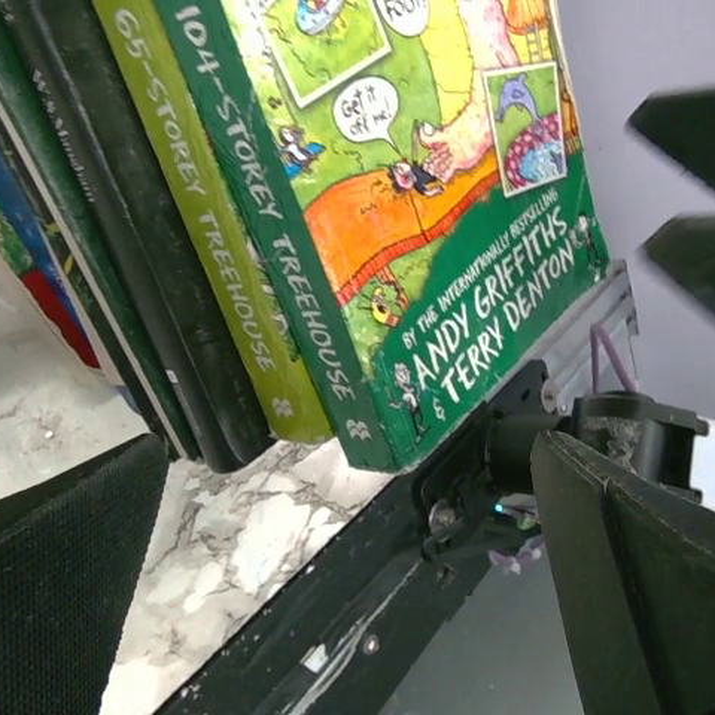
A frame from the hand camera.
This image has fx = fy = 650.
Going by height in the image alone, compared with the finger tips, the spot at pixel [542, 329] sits higher.
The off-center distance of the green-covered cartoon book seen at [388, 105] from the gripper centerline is 1 centimeter right.
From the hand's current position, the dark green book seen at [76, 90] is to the left.
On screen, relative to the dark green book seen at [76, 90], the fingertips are lower.
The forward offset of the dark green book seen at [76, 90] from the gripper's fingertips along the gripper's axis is 7 centimeters.
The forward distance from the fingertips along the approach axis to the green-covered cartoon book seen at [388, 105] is 8 centimeters.
